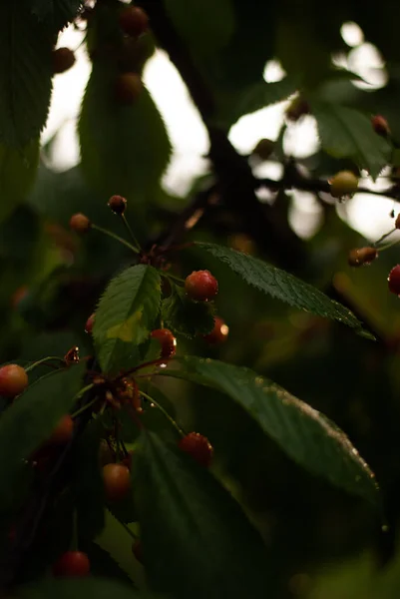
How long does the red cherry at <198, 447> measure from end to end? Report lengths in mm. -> 15 mm
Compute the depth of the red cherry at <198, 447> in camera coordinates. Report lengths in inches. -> 17.3 in
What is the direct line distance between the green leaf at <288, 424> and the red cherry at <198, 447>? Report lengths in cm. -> 6.6 cm
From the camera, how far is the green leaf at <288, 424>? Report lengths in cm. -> 38.6 cm
